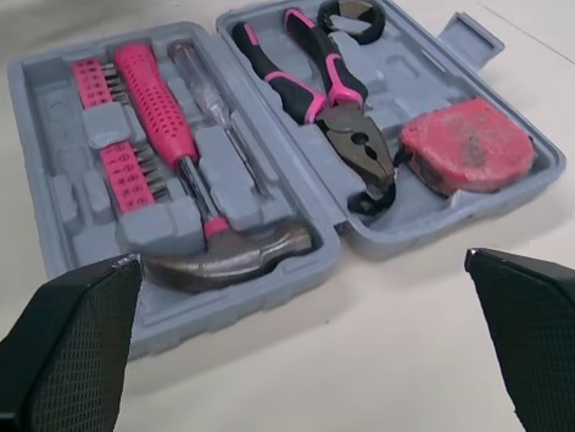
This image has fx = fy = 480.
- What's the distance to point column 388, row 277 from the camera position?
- 218 mm.
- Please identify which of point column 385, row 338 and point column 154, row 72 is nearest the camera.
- Point column 385, row 338.
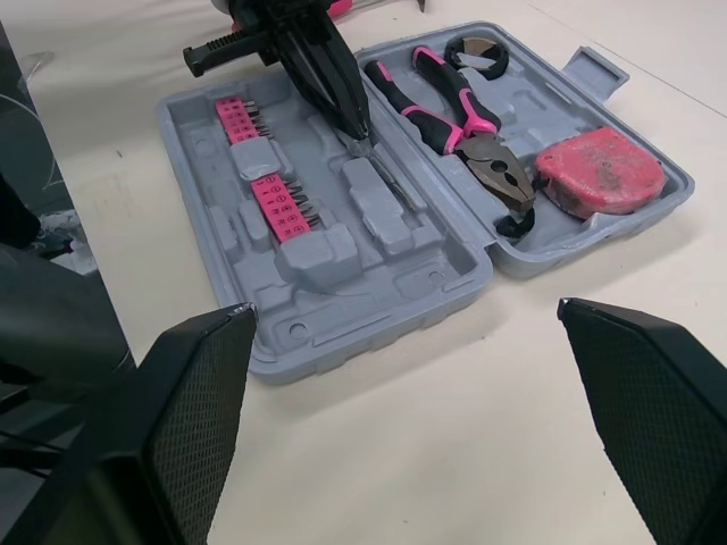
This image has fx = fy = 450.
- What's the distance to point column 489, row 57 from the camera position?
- 324 mm.
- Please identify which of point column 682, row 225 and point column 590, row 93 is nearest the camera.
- Point column 682, row 225.
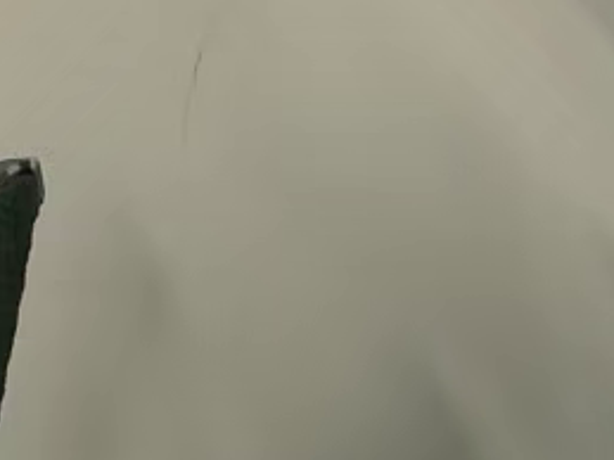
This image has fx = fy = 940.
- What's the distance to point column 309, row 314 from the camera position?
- 135 mm.
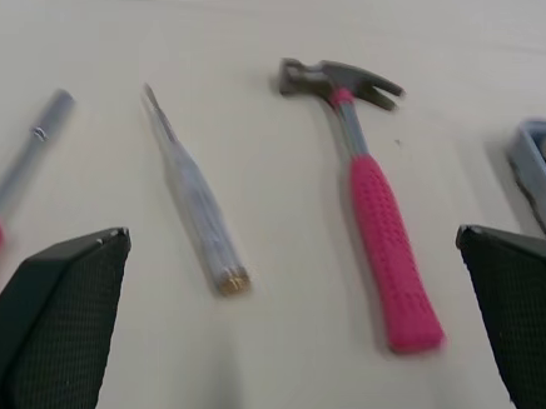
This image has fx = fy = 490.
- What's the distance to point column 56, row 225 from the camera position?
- 190 mm.
